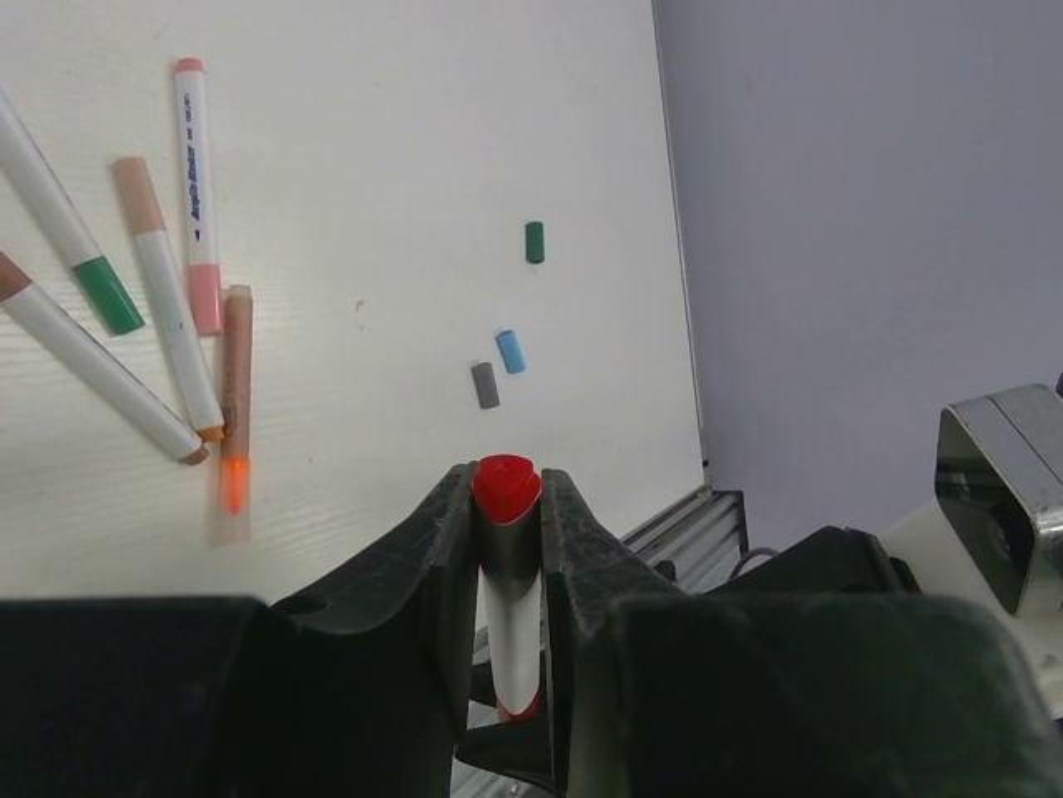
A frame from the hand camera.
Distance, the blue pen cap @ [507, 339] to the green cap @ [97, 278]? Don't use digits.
ten inches
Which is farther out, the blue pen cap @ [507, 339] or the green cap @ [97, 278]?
the blue pen cap
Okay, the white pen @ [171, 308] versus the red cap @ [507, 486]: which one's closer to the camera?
the red cap
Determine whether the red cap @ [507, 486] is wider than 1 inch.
no
